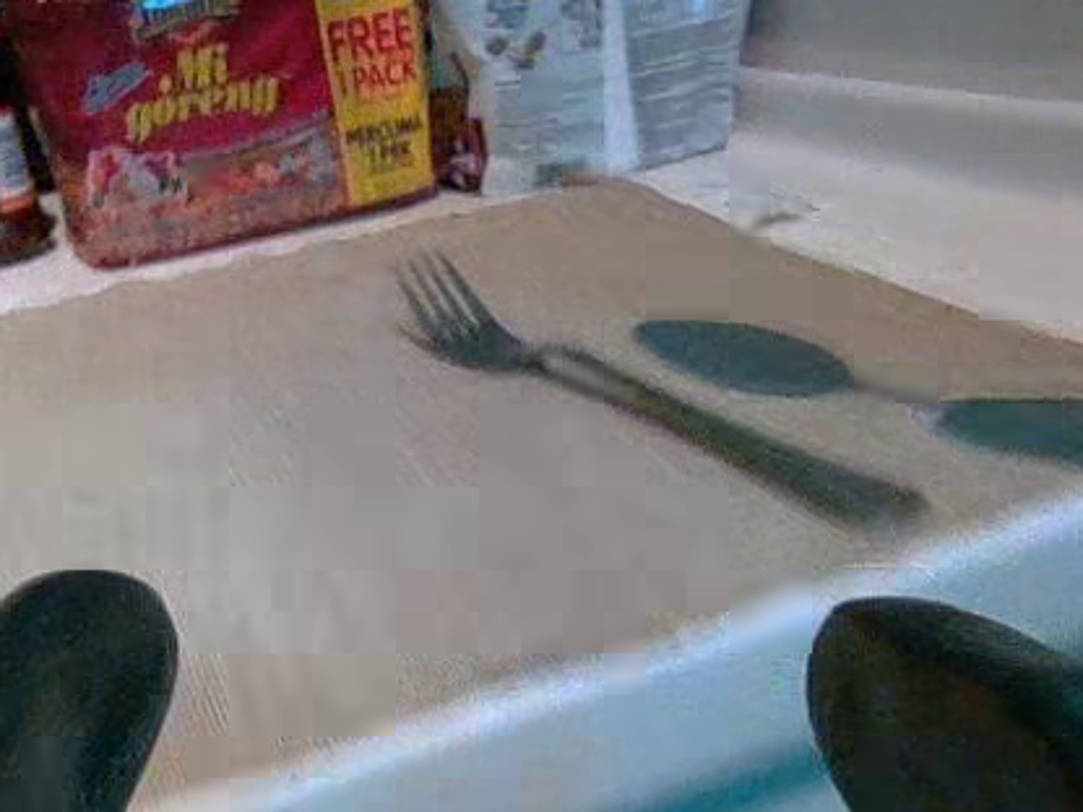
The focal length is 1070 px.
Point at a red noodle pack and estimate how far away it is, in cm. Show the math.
Position in the image: (243, 74)
Opposite edges: (38, 130), (426, 48)
Size in the image = sqrt((426 - 38)^2 + (130 - 48)^2) = 397 px
Real size ≈ 17.8 cm
Depth = focal length * real size / size in the image = 1070 * 17.8 / 397 = 48.0 cm
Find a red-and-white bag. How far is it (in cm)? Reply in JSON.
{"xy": [592, 22], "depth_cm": 48.7}
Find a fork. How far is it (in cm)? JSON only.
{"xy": [605, 373], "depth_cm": 31.0}
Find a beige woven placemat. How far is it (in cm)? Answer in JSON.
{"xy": [87, 480], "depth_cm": 29.6}
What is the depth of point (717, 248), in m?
0.40
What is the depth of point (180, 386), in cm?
34.9
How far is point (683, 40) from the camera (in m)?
0.51
